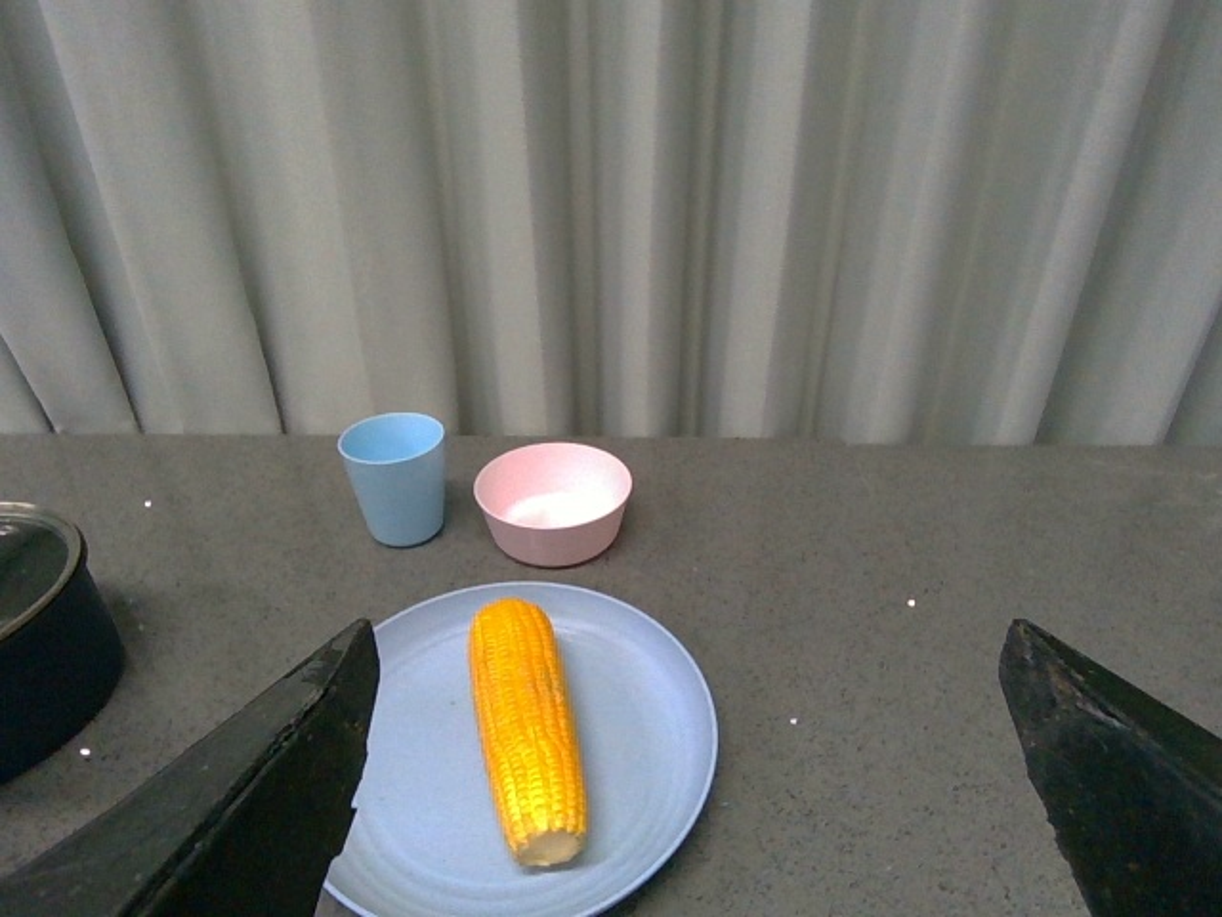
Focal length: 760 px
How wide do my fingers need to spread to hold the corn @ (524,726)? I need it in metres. 0.05 metres.
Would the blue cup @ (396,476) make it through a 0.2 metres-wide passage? Yes.
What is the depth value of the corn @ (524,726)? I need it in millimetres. 377 millimetres.
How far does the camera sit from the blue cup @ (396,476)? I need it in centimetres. 54 centimetres.
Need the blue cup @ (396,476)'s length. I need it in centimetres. 11 centimetres.
